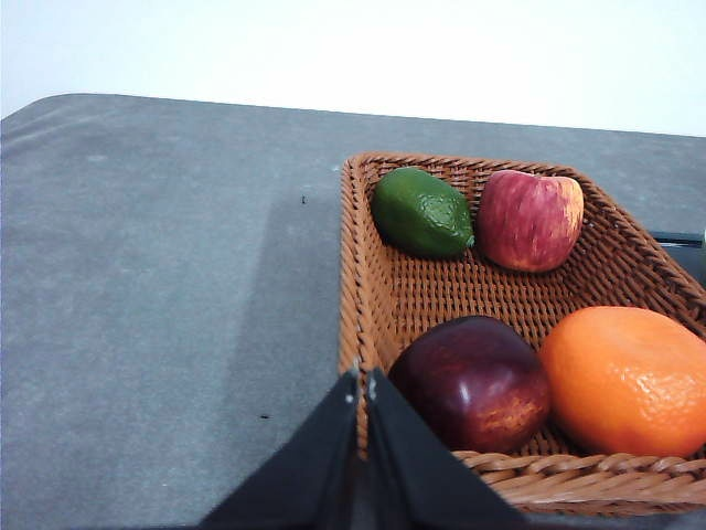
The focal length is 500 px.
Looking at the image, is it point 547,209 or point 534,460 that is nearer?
point 534,460

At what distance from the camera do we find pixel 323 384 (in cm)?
27.8

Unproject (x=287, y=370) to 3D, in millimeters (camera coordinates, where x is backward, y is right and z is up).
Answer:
(-285, -45, -60)

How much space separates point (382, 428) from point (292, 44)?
0.651 m

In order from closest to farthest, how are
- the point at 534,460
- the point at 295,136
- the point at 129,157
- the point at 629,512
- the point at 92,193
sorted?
the point at 534,460 < the point at 629,512 < the point at 92,193 < the point at 129,157 < the point at 295,136

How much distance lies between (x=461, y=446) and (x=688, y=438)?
0.092 meters

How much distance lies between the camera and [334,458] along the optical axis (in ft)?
0.278

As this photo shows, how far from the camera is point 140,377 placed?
0.272 meters

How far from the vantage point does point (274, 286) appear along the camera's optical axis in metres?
0.350

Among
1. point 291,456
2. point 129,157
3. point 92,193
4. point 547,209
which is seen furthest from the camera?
point 129,157

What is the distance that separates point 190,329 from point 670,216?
18.17 inches

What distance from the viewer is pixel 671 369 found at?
206 millimetres

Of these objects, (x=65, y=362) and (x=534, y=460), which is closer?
(x=534, y=460)

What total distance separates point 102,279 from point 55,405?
0.110m

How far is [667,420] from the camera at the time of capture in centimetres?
19.9

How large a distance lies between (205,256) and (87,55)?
17.91 inches

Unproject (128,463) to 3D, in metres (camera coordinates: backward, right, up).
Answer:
(-0.229, -0.108, -0.090)

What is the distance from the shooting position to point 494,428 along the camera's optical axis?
7.60 inches

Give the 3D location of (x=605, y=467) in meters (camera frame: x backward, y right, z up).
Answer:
(-0.168, 0.079, -0.068)

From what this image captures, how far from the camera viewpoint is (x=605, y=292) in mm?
326

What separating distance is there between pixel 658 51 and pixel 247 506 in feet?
2.622

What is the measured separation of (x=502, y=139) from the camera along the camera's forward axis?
0.665 metres

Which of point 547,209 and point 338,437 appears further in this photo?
point 547,209
